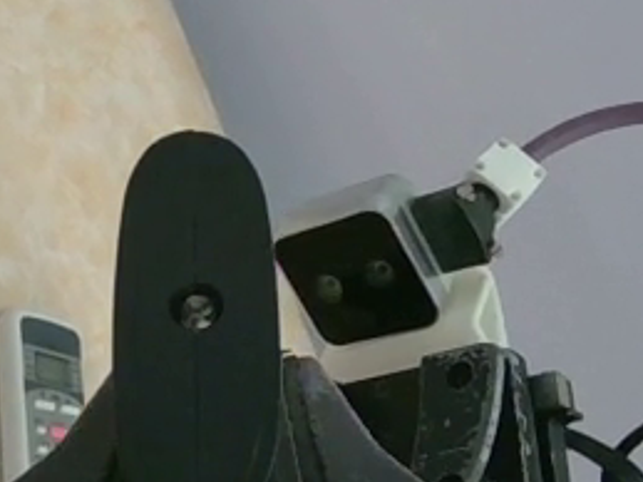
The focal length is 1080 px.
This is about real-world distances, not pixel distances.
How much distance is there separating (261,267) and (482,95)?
0.753 m

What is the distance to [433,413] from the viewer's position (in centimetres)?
27.6

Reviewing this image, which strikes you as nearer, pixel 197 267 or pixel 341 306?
pixel 197 267

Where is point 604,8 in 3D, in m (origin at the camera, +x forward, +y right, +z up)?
(0.789, 0.200, 0.166)

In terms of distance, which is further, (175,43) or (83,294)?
(175,43)

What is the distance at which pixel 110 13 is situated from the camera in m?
0.757

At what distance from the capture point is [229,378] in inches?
3.66

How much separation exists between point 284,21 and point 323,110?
8.0cm

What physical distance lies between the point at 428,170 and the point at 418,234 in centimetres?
54.7

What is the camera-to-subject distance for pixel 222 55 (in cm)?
90.1

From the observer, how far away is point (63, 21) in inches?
27.61

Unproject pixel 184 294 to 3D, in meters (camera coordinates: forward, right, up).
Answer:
(0.097, -0.013, -0.005)

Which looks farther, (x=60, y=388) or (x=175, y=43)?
(x=175, y=43)

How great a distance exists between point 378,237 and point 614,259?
1.810 feet

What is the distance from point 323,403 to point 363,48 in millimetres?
743

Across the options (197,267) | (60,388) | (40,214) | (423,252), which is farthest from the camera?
(40,214)

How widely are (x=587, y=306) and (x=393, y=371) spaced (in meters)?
0.561

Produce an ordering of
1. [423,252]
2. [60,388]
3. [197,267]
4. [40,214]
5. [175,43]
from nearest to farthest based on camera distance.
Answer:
[197,267], [423,252], [60,388], [40,214], [175,43]

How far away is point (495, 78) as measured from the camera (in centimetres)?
82.7

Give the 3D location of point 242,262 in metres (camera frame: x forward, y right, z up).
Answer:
(0.097, -0.007, -0.002)

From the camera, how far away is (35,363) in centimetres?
54.1

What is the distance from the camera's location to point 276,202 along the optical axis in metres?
0.895

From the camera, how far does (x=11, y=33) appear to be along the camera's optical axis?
64.5 cm
